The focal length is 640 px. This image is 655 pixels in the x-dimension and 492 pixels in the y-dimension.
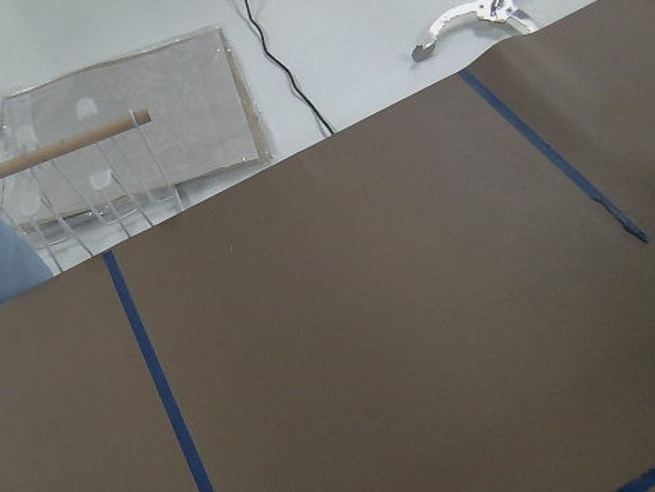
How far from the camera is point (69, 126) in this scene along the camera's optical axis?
84.4cm

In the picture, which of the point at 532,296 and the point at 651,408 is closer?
the point at 651,408

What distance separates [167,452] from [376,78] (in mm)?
550

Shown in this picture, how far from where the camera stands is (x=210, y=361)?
1.728 feet

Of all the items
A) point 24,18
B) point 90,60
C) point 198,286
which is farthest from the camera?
point 24,18

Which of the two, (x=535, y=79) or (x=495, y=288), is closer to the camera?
(x=495, y=288)

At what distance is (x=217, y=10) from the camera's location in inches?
37.45

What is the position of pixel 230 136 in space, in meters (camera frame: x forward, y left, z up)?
(0.800, 0.122, 0.137)

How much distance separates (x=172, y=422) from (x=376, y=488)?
6.62 inches

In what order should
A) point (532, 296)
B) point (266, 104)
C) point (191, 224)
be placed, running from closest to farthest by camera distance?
point (532, 296) < point (191, 224) < point (266, 104)

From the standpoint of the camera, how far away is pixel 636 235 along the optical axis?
1.809ft

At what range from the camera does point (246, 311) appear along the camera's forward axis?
21.63 inches

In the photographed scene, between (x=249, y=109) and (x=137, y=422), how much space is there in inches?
17.91

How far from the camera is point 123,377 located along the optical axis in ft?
1.723

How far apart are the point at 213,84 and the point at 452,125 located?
360 millimetres

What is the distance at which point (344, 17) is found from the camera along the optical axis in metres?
0.914

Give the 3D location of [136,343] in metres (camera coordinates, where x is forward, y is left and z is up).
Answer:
(0.543, 0.166, -0.084)

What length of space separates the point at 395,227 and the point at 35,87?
607 mm

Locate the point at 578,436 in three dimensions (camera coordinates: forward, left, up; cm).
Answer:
(46.6, -17.9, -13.6)

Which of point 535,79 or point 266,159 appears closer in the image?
point 535,79

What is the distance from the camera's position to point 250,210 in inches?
24.01

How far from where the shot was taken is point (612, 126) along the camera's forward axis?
24.32 inches
